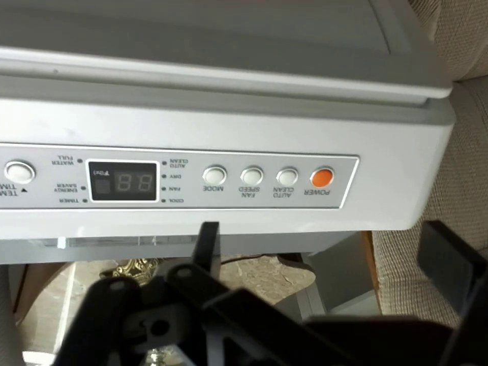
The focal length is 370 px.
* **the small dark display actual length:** 3.9 cm
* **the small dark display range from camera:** 23.4 cm
